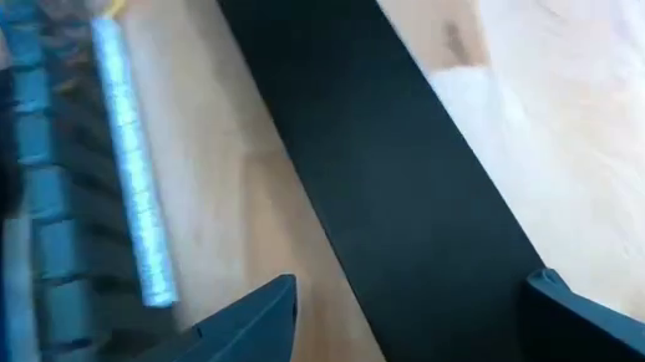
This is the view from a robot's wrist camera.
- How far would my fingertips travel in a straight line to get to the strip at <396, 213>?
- 24 mm
